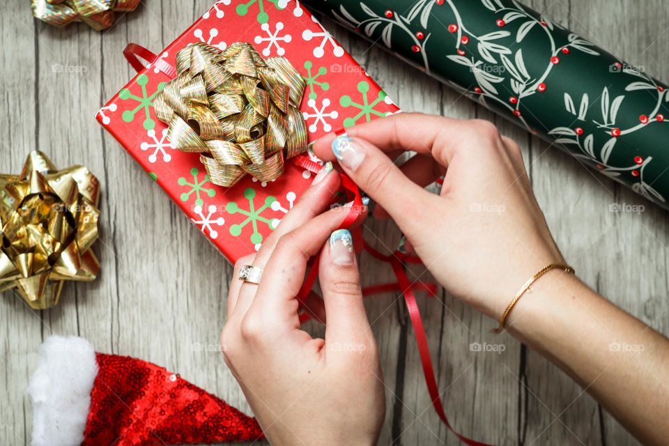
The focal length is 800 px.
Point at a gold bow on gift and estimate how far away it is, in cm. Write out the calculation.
Pixel: (235, 111)
Endpoints: (178, 75), (302, 152)
Apparent span = √((302 - 178)² + (152 - 75)²) = 146 px
Real span ≈ 8.9 cm
Depth = focal length · real span / apparent span = 800 · 8.9 / 146 = 48.8 cm
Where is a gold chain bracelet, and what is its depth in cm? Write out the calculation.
Pixel: (525, 290)
Endpoints: (493, 330), (561, 263)
Apparent span = √((561 - 493)² + (330 - 263)²) = 95 px
Real span ≈ 5.4 cm
Depth = focal length · real span / apparent span = 800 · 5.4 / 95 = 45.5 cm
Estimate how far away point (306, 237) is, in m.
0.45
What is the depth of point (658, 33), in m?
0.58
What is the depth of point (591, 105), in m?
0.52
